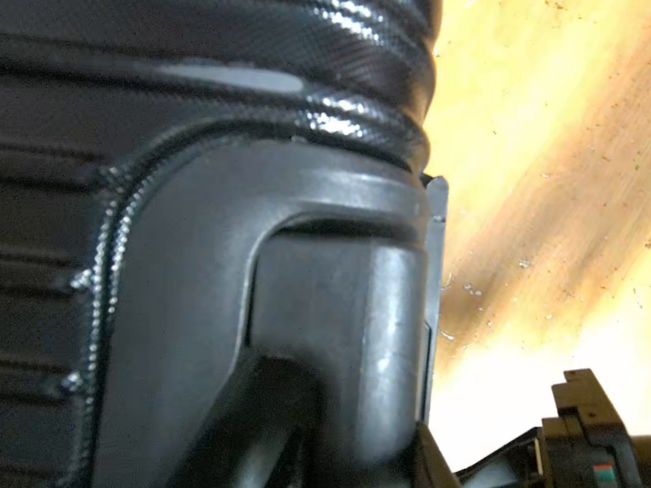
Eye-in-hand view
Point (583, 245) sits 284 mm from the camera.
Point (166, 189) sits 64 mm from the camera.
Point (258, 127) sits 62 mm from the camera.
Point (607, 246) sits 284 mm from the camera.
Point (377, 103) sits 63 mm from the camera.
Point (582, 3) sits 292 mm from the camera.
